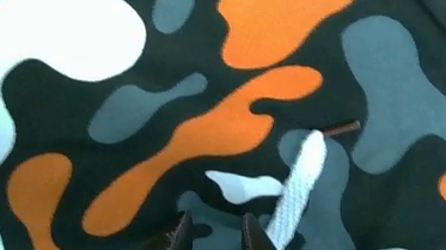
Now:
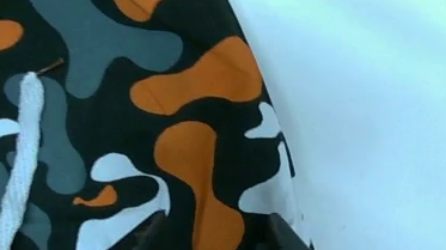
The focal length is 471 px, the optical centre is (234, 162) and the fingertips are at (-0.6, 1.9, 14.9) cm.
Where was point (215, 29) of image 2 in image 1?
out of view
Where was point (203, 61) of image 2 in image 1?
out of view
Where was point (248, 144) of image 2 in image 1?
out of view
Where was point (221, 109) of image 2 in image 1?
out of view
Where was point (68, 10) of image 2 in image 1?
[385, 68]
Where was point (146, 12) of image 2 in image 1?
out of view
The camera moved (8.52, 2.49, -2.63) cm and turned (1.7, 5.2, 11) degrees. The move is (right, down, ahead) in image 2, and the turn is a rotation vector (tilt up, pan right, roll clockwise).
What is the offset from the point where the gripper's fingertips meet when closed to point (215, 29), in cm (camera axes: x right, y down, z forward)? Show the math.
In image 1: out of view, so can't triangulate
Estimated depth ≈ 16.5 cm
Right of the camera = (x - centre x) × depth / focal length = (215 - 234) × 16.5 / 471 = -0.7 cm
Down from the camera = (y - centre y) × depth / focal length = (29 - 162) × 16.5 / 471 = -4.7 cm
From the fingertips = (right, down, depth) - fingertips = (-0.7, -4.7, 16.5) - (-0.6, 1.9, 14.9) = (-0.1, -6.6, 1.6) cm
Would closing now pinch that exact spot? no
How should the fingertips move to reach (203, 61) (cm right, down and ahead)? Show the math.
In image 1: out of view, so can't triangulate
Estimated depth ≈ 16.8 cm
Right of the camera = (x - centre x) × depth / focal length = (203 - 234) × 16.8 / 471 = -1.1 cm
Down from the camera = (y - centre y) × depth / focal length = (61 - 162) × 16.8 / 471 = -3.6 cm
From the fingertips = (right, down, depth) - fingertips = (-1.1, -3.6, 16.8) - (-0.6, 1.9, 14.9) = (-0.5, -5.5, 1.9) cm
Would closing now pinch that exact spot? no
